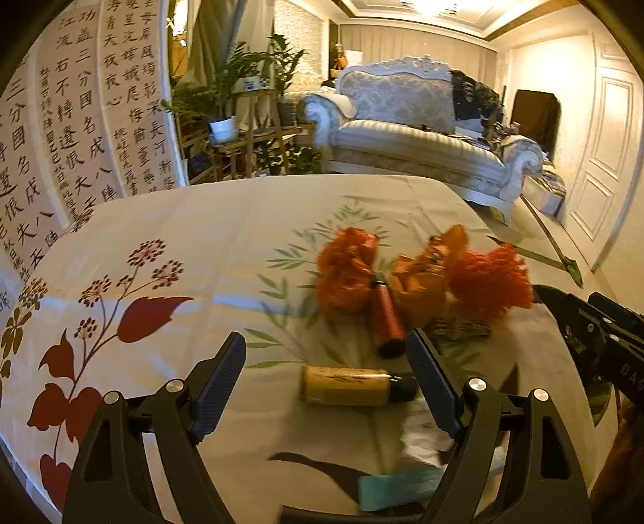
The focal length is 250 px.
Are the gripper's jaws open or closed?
Open
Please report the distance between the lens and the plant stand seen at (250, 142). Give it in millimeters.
~1211mm
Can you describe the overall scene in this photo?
A black two-fingered gripper reaches over a table covered with a pale cloth printed with leaves and plants, where tubes and crumpled orange and red items lie. Behind it is a living room with an ornate pale sofa, potted plants on a wooden stand and a white door. A hanging with rows of dark written characters is on the left.
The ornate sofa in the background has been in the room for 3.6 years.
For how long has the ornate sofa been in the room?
3.6 years
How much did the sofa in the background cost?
Can't tell from the photo
